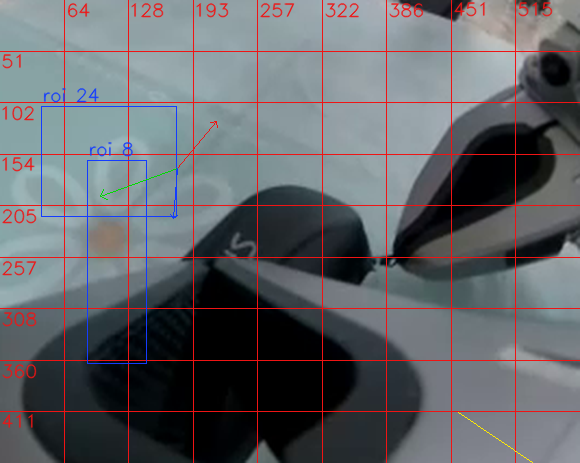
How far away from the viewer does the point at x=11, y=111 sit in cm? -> 19.4 centimeters
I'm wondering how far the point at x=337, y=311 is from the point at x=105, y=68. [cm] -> 29.8 centimeters
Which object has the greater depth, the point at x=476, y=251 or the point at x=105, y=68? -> the point at x=105, y=68
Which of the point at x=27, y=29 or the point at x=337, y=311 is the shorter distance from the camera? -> the point at x=337, y=311
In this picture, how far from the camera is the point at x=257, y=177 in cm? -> 22.9 centimeters
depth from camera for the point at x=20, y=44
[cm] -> 23.6 centimeters
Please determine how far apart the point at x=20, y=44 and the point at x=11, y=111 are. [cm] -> 13.0 centimeters
